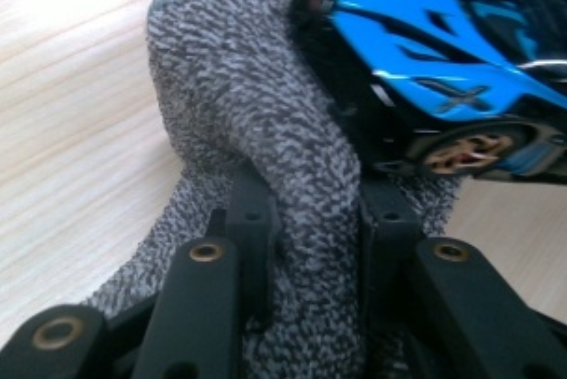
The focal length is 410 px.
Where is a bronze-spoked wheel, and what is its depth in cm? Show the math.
Position in the image: (470, 150)
Edges: (422, 165), (524, 137)
Span in the image = √((524 − 422)² + (165 − 137)²) = 106 px
Actual span ≈ 2.1 cm
Depth = focal length × actual span / span in the image = 410 × 2.1 / 106 = 8.1 cm
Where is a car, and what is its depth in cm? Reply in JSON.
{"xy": [480, 49], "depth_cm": 8.1}
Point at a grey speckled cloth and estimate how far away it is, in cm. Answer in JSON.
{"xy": [243, 101], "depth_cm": 8.3}
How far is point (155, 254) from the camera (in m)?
0.099
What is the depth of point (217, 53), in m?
0.086
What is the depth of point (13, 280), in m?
0.136
